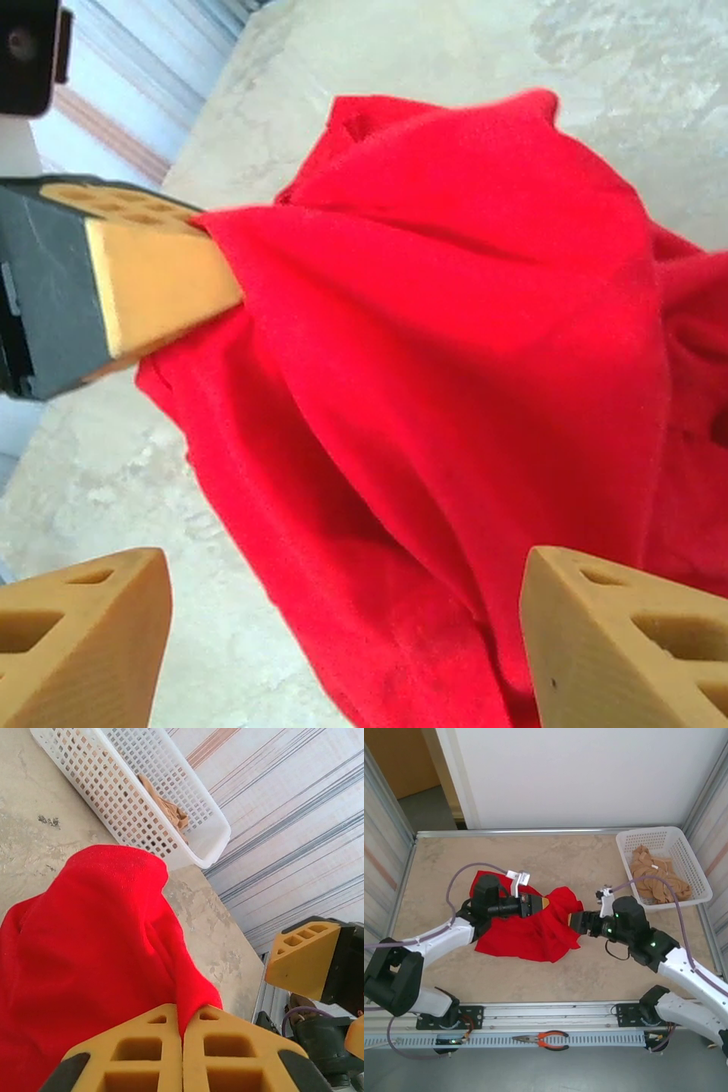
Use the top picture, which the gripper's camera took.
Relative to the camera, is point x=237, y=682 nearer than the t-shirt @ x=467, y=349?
no
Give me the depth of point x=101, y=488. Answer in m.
Somewhere near 0.522 m.
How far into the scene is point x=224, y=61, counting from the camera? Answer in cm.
I'd estimate 80.5 cm.
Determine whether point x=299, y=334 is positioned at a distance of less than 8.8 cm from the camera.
no
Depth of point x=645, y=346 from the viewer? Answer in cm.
13.9 cm, roughly.
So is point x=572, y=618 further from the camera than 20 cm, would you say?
no
